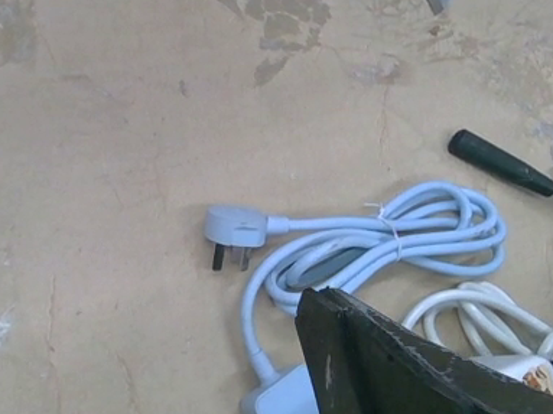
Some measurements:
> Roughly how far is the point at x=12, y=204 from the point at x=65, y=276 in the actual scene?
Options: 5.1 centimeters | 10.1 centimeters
5.1 centimeters
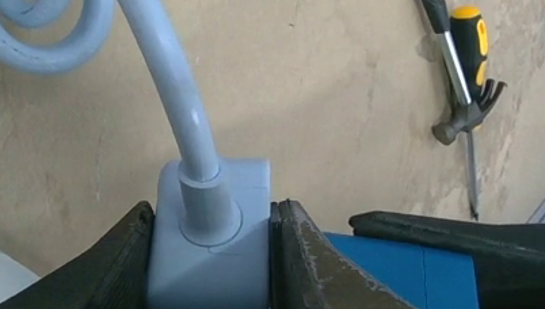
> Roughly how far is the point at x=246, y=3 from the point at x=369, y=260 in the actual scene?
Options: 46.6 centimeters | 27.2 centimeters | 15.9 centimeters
15.9 centimeters
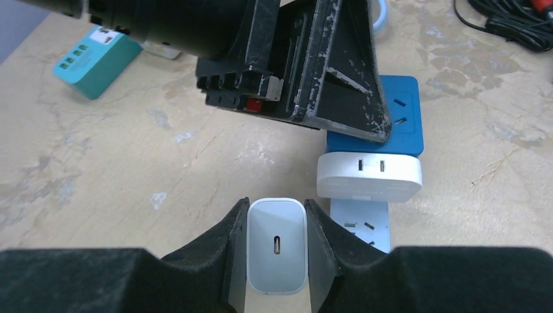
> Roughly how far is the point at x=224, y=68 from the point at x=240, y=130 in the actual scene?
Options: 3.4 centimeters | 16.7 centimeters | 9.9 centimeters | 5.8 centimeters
16.7 centimeters
